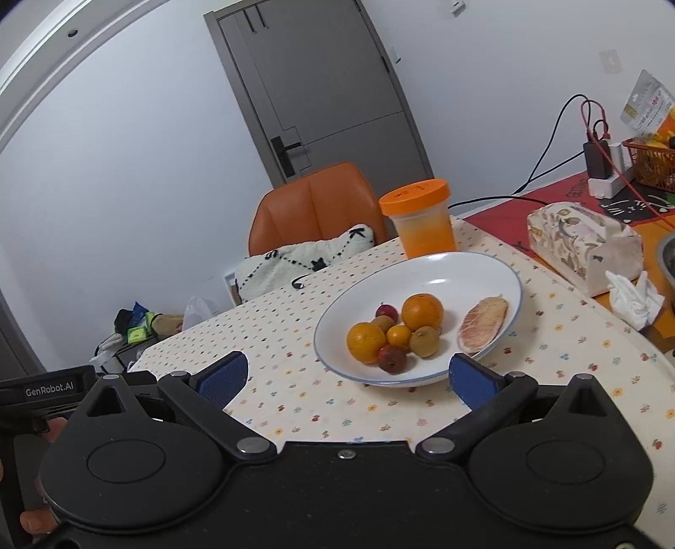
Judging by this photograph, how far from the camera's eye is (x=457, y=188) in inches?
58.77

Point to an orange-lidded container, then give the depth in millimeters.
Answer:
(422, 220), 396 millimeters

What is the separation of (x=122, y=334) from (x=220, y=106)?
4.844 feet

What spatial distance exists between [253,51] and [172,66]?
0.487 metres

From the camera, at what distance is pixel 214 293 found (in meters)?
1.769

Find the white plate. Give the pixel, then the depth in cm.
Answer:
(447, 270), 34.5 cm

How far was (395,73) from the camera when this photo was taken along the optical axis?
147.9 centimetres

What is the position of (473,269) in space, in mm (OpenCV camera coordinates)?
(135, -11, 319)

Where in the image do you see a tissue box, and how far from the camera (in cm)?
(587, 245), 22.2 cm

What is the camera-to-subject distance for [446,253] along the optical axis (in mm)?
351

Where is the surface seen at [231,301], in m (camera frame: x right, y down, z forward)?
(-0.678, 0.130, 1.768)

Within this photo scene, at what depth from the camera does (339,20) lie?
1.337m

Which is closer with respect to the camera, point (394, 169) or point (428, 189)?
point (428, 189)

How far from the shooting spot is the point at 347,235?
87.4 centimetres

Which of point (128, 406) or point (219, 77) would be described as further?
point (219, 77)

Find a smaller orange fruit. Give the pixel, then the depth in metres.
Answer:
(399, 337), 0.272 metres

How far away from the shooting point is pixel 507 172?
40.49 inches

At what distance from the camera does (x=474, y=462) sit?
0.049 meters

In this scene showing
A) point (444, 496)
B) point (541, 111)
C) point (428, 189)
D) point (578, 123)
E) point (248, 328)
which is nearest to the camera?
point (444, 496)

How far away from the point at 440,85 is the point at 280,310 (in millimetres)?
1222

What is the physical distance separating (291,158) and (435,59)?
89.3 cm
